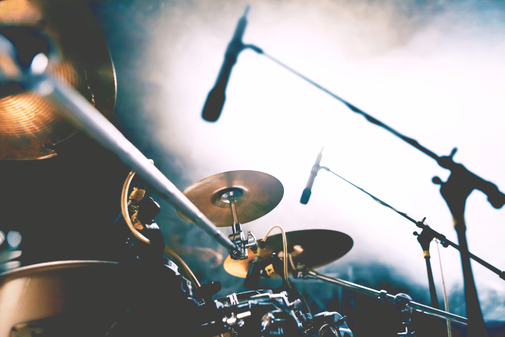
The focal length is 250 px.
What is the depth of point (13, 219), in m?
0.700
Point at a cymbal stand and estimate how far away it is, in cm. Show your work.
Location: (380, 295)
Endpoints: (293, 271), (468, 320)
Size in pixels = √((468 - 293)² + (320 - 271)²) = 182 px
Physical size ≈ 50.0 cm
Depth = focal length × physical size / size in pixels = 250 × 50.0 / 182 = 68.7 cm
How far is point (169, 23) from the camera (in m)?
0.774
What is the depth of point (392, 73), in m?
0.907
